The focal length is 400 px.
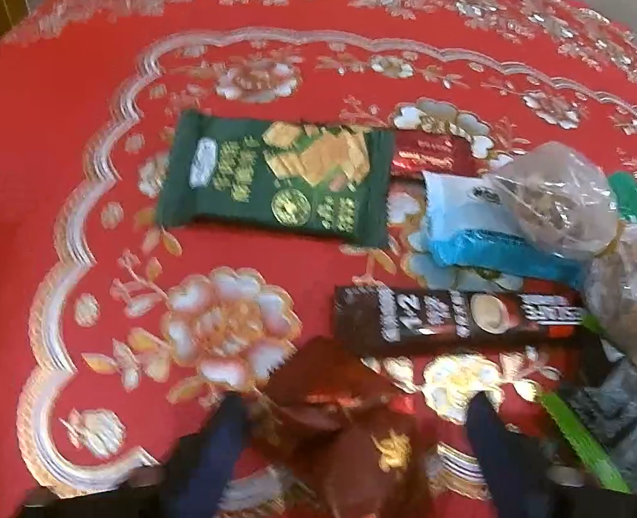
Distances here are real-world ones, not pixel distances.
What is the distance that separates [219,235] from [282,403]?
76 mm

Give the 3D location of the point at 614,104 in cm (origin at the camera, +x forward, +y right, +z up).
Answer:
(26.1, 25.7, 14.6)

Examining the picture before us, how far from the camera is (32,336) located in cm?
12.9

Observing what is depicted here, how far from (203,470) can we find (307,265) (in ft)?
0.30

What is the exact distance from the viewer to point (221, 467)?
0.09 m

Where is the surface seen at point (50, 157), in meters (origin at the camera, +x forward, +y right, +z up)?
(0.177, -0.148, 0.059)

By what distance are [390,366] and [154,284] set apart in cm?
9.4

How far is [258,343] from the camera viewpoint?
0.14 m

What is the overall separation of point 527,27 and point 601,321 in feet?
1.11

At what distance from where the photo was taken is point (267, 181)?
0.15 m

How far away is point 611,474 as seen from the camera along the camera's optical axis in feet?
0.30

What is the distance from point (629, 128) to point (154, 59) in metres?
0.37

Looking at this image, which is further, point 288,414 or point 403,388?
point 403,388

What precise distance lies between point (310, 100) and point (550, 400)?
0.602ft

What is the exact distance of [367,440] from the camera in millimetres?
95

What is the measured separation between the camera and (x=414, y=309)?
13.6 cm

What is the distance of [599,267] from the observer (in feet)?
0.40

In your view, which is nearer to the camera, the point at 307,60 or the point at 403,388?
the point at 403,388

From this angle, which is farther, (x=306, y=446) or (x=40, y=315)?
(x=40, y=315)

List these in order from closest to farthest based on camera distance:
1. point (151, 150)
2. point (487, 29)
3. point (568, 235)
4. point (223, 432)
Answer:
point (223, 432)
point (568, 235)
point (151, 150)
point (487, 29)

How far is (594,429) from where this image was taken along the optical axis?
100 mm

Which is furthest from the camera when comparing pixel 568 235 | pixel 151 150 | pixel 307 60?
pixel 307 60

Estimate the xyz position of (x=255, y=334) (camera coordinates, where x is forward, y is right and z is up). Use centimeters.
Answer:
(13.7, -2.2, -2.6)
